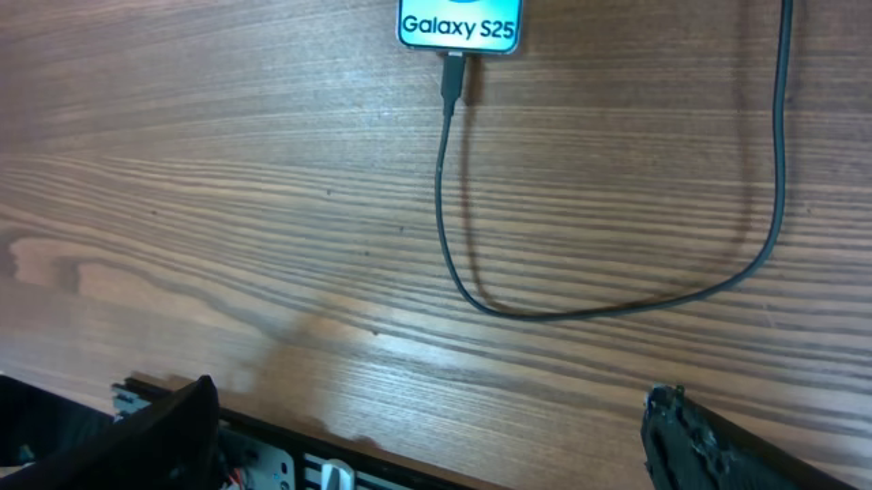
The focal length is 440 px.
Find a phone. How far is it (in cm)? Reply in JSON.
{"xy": [470, 26], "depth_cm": 25.0}
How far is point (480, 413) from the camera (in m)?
0.311
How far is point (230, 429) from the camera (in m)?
0.380
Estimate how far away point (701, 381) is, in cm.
25.1
